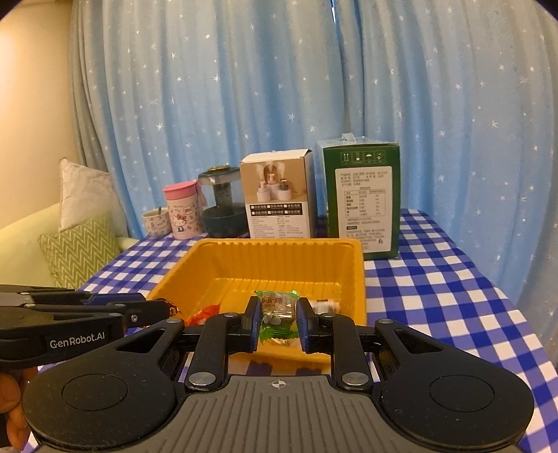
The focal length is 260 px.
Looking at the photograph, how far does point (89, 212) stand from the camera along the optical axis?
1055mm

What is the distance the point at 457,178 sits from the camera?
0.595m

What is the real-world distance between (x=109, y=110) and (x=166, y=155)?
559 millimetres

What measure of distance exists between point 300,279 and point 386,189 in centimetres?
20.4

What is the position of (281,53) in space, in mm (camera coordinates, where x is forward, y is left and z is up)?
(672, -11, 596)

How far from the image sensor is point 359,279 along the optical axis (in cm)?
29.8

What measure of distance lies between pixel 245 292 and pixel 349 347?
347mm

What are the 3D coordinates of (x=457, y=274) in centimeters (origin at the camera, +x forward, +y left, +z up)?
(36.0, -29.9, -5.5)

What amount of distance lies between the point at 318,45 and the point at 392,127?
0.289 metres

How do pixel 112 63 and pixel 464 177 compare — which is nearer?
pixel 464 177

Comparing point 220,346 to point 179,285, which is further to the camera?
point 179,285

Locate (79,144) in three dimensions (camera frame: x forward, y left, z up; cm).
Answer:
(119.5, 123.5, 60.7)

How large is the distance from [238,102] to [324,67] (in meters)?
0.316

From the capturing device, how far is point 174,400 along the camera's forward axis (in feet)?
0.157

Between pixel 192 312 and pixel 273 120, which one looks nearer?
pixel 192 312

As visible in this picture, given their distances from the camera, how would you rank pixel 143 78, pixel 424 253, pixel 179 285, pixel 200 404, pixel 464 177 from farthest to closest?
pixel 143 78
pixel 464 177
pixel 424 253
pixel 179 285
pixel 200 404

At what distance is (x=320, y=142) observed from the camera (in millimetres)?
533

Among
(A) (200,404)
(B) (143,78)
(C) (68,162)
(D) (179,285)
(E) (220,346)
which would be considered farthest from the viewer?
(C) (68,162)

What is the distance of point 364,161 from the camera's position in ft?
1.252

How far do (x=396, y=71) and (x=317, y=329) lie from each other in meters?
0.656

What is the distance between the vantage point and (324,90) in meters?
0.581

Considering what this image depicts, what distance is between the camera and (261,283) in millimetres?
421

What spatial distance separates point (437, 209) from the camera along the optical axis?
2.172 ft
